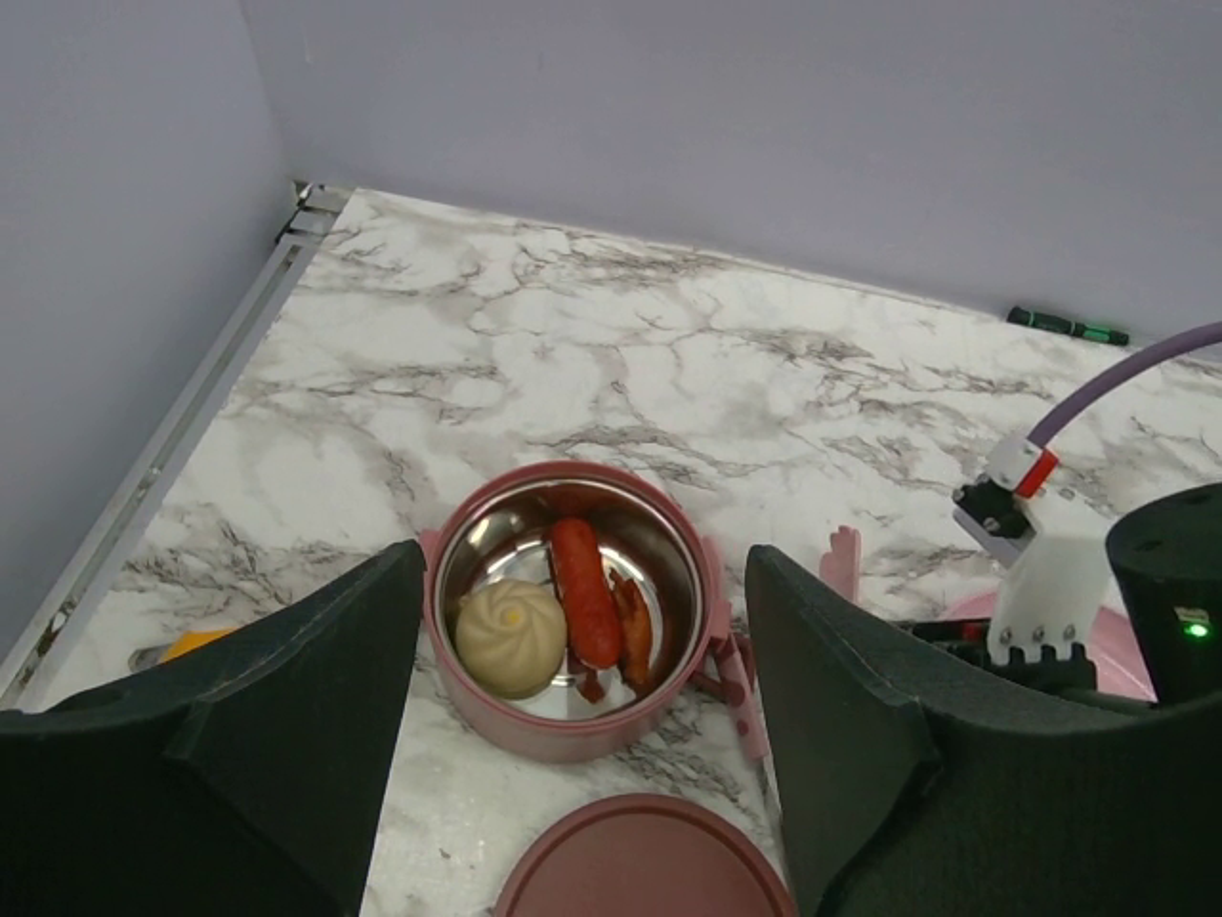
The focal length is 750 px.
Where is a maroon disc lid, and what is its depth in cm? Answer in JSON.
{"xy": [642, 854], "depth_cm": 36.2}
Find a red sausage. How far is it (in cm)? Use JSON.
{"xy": [596, 639], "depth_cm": 38.4}
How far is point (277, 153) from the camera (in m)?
0.605
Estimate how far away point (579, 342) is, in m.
0.551
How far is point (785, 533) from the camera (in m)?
0.479
